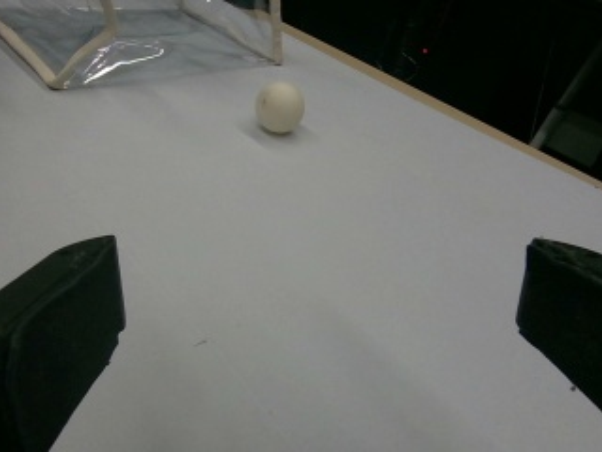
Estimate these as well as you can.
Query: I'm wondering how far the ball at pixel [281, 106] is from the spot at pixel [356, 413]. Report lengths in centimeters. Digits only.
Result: 22.5
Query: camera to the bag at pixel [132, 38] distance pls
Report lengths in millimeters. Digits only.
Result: 431
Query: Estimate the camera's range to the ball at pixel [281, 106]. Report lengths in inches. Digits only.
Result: 12.3
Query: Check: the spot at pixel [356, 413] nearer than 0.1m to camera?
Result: no
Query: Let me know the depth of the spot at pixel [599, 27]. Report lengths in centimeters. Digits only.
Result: 131.8
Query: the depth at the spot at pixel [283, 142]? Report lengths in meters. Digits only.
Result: 0.327
